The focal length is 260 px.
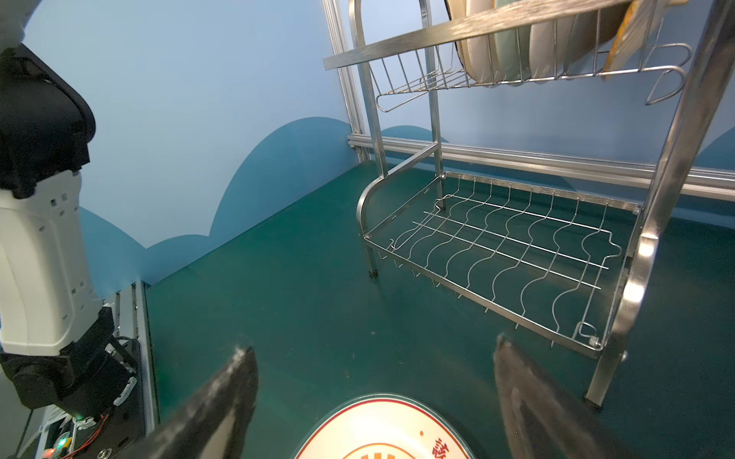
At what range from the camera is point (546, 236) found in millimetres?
449

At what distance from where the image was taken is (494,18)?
165 millimetres

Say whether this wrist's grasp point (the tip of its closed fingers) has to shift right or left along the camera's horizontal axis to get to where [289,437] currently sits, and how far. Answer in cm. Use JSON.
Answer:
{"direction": "left", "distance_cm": 9.0}

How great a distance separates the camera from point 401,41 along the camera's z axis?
219 millimetres

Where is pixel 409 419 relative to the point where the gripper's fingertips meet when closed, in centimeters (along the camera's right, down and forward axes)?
(4.4, 15.4, 18.1)

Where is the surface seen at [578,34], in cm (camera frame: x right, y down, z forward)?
(14.1, -11.2, 17.1)

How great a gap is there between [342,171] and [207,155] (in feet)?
1.368

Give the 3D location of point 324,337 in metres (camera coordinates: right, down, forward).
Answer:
(-0.066, 0.173, 0.389)

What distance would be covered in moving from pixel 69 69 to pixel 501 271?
2.741ft

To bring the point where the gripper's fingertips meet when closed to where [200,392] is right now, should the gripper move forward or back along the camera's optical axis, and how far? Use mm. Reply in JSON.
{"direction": "back", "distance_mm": 26}

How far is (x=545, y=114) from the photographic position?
19.43 inches

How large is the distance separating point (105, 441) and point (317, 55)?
33.35 inches

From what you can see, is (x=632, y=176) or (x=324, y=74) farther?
(x=324, y=74)

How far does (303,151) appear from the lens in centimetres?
80.5

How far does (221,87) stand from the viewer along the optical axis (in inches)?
24.69

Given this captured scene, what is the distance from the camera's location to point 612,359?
0.700 ft

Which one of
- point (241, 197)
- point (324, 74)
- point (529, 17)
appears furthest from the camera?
point (324, 74)

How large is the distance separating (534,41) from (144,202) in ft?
2.470

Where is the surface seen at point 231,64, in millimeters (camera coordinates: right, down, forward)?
(-334, -344, 628)

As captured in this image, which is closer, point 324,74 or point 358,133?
point 324,74

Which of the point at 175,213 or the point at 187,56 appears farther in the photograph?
the point at 175,213

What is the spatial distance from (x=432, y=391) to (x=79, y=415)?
1.450 ft

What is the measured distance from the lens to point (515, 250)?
43.9cm

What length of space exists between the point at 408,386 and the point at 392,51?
34.2cm

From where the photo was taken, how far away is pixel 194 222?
0.658 metres

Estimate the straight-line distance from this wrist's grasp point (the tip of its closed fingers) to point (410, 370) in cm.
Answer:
27.2

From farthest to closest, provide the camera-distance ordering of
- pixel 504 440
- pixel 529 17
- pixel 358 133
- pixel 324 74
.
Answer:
1. pixel 358 133
2. pixel 324 74
3. pixel 504 440
4. pixel 529 17
